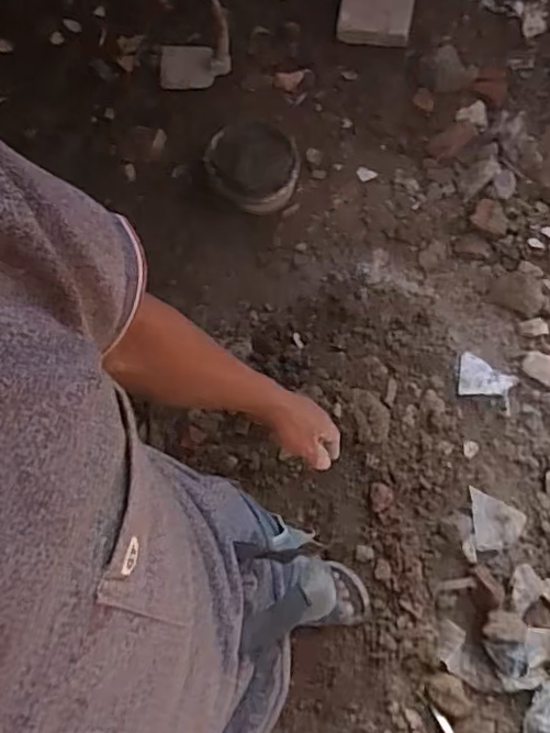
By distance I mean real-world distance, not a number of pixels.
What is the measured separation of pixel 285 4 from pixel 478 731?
1.84 metres

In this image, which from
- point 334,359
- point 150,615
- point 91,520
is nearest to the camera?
point 91,520

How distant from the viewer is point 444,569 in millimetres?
1293

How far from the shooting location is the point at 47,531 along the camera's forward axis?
239 mm

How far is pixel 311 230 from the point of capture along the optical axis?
1.50 m

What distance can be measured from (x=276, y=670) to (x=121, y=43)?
1720mm

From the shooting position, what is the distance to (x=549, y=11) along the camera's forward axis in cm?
159.2

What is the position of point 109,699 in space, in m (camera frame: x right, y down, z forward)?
(-0.072, 0.140, 0.302)

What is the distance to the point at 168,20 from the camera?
1727 millimetres

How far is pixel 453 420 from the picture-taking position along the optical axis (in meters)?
1.37

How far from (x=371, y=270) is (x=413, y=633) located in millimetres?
735

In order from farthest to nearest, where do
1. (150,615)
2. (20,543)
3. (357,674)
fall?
(357,674) > (150,615) > (20,543)

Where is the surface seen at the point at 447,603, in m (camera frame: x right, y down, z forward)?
(0.328, 0.433, 1.285)

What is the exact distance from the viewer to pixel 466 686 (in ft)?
3.99

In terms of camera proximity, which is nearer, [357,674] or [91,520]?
[91,520]

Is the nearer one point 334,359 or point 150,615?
point 150,615

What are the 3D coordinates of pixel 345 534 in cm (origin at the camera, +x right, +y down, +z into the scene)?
(13.7, 30.9, 129.4)

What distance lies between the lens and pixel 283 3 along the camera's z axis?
1.78 metres

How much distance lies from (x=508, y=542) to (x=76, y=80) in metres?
1.64

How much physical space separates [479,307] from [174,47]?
1.10 m

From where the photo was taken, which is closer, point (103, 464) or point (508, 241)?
point (103, 464)

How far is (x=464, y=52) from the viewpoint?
5.422 feet
